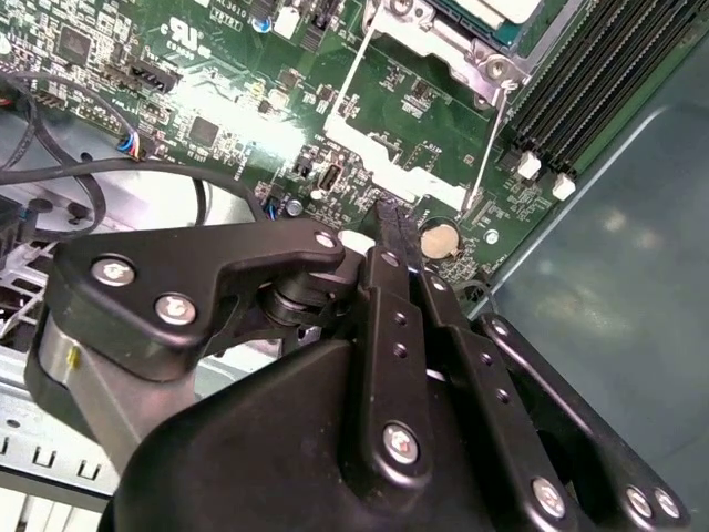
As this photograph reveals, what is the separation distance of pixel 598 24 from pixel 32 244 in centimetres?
26.7

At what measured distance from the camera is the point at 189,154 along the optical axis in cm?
20.2

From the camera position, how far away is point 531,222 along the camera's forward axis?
0.222 m

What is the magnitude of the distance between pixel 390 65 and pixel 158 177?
12.6 centimetres

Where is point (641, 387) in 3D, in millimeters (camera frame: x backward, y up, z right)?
(-140, -40, 93)

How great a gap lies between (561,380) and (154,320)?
94mm

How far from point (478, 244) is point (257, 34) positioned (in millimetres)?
142

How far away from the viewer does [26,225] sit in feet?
0.545

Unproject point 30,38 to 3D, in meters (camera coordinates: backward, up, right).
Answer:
(-0.175, 0.091, -0.130)

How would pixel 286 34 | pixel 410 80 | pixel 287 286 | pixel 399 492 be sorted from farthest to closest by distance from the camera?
pixel 410 80 > pixel 286 34 > pixel 287 286 > pixel 399 492

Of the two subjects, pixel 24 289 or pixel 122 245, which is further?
pixel 24 289

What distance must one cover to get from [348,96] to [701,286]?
147 mm

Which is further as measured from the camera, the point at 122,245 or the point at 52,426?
the point at 52,426

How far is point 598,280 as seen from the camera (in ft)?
0.576

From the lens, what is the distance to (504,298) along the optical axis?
0.225 metres

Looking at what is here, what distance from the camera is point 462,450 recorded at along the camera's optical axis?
0.254ft

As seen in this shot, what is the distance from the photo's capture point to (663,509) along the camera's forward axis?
0.080 meters

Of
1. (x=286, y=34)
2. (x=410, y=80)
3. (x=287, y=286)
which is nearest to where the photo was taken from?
(x=287, y=286)

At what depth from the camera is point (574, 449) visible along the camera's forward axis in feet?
0.306

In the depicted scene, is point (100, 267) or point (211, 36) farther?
point (211, 36)

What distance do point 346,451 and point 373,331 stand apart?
0.026 metres

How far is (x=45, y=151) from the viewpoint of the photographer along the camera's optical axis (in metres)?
0.195

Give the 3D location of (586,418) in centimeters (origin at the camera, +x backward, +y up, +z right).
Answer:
(-9.7, -3.4, 5.2)
